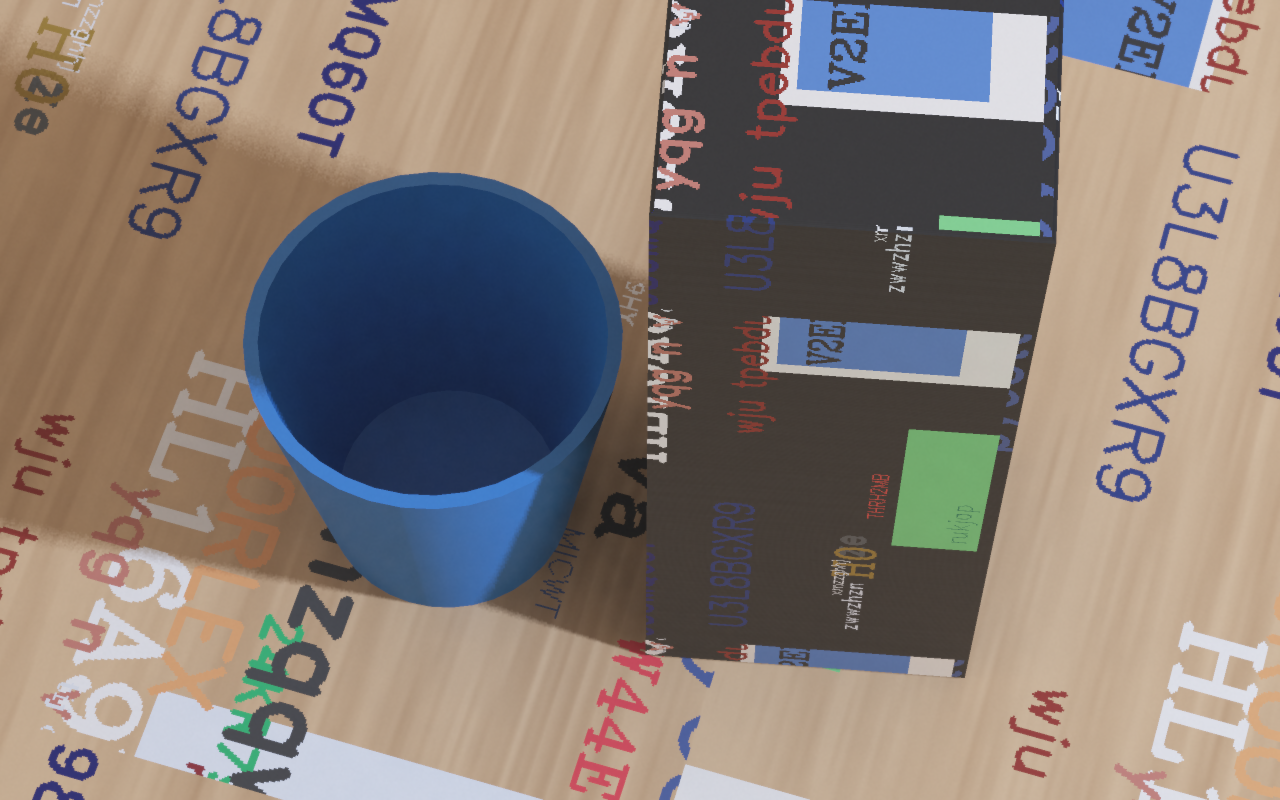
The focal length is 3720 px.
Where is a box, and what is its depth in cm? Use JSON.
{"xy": [842, 320], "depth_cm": 66.1}
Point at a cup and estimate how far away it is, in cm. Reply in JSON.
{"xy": [436, 377], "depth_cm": 82.7}
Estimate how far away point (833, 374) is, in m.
0.680
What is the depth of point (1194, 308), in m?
0.846
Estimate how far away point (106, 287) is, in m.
0.848
